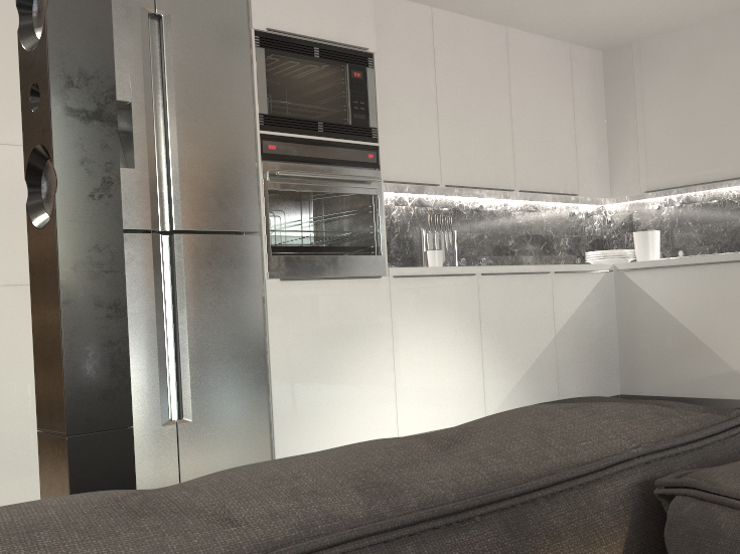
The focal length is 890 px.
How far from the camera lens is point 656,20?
17.5ft

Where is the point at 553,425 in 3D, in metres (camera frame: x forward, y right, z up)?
(0.75, 0.16, -0.13)

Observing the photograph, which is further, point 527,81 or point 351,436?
point 527,81

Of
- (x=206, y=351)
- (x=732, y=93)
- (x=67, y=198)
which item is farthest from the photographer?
(x=732, y=93)

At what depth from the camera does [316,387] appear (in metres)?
4.15

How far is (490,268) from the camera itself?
4.88 m

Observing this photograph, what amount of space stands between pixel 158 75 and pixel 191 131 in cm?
26

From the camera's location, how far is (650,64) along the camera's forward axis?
5.70 m

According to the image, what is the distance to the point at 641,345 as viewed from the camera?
5.39m

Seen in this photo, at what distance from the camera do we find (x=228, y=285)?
392 centimetres

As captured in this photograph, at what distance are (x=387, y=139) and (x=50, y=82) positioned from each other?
3.84 m

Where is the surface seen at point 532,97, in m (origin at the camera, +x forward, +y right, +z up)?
(5.55, 1.03, 1.15)

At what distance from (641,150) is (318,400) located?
2.97 meters

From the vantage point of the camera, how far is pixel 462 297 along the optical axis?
15.5ft

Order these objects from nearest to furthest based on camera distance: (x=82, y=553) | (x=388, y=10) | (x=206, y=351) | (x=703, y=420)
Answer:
(x=82, y=553) → (x=703, y=420) → (x=206, y=351) → (x=388, y=10)

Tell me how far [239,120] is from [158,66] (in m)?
0.39

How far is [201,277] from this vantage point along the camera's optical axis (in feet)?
12.6

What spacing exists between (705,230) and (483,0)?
2186 millimetres

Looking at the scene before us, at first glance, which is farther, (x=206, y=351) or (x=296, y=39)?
(x=296, y=39)

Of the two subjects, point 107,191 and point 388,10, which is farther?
point 388,10

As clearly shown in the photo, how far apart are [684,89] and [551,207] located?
1.20 meters

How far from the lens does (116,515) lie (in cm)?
60

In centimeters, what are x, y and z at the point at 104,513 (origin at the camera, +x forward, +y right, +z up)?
(60, -17, -15)
